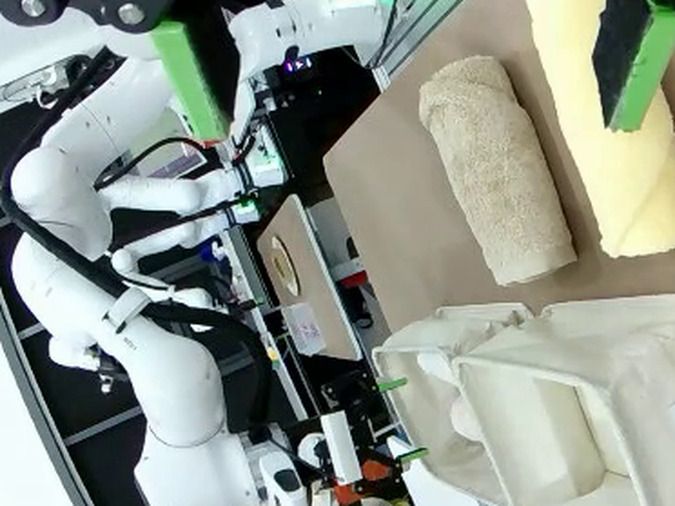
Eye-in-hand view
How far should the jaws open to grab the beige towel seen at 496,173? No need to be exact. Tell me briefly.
9 cm or so.

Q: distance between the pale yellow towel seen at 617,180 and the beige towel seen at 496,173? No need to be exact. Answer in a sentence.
The distance is about 16 cm.

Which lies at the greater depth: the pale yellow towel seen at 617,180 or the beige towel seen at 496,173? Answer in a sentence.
It's the beige towel.

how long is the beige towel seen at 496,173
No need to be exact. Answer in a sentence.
It's about 21 cm long.

